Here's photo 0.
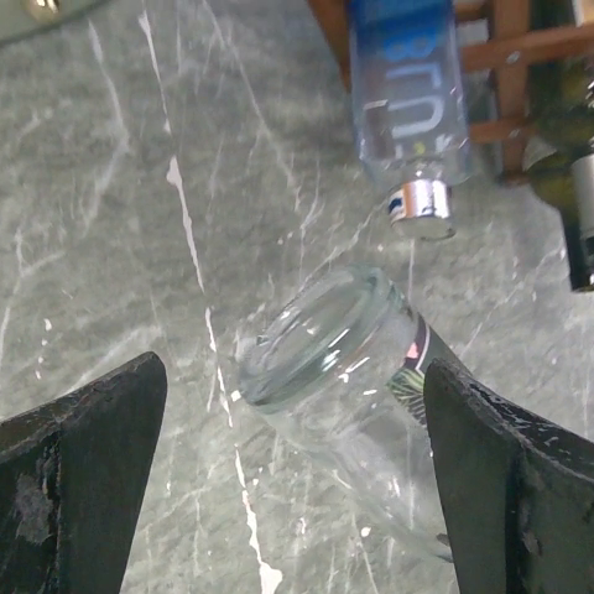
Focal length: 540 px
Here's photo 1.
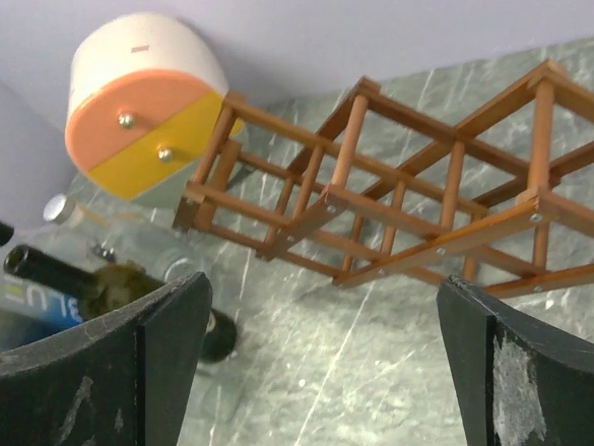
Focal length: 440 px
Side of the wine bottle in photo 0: right.
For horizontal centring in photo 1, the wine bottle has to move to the right.
